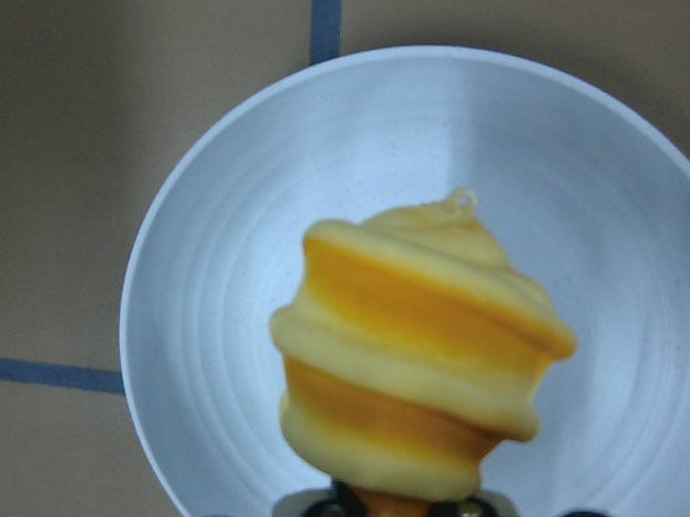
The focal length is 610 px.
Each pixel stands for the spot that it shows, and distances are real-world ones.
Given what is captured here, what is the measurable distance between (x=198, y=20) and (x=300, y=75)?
0.176 feet

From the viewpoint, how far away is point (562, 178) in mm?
195

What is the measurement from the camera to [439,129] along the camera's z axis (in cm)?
19.2

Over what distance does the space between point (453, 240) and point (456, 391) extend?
3.4cm

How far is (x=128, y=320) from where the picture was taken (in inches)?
8.05

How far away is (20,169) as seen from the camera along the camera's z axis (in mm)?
226

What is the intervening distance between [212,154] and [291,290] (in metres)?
0.058

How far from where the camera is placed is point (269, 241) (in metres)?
0.215

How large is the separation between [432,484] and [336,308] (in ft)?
0.130

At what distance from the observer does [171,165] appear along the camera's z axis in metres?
0.217

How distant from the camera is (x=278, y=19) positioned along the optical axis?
198 millimetres

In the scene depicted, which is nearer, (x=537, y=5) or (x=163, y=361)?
(x=537, y=5)

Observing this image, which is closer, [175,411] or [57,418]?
[175,411]

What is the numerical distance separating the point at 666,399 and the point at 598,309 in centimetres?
3.7

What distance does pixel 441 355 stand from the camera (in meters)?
0.125

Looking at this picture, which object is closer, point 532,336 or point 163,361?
point 532,336

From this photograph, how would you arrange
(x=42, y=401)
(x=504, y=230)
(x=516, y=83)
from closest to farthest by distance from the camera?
(x=516, y=83) → (x=504, y=230) → (x=42, y=401)

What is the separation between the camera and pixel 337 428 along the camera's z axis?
12.3 centimetres

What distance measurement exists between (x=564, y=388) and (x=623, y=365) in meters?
0.021

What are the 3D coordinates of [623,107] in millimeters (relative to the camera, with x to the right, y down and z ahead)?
(83, -45, 183)

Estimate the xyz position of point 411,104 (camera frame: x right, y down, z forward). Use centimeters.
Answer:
(2.0, -4.7, 18.6)

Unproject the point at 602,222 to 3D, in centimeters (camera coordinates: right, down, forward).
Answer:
(8.2, -1.1, 19.7)

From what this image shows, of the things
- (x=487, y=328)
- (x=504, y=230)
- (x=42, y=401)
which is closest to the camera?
(x=487, y=328)
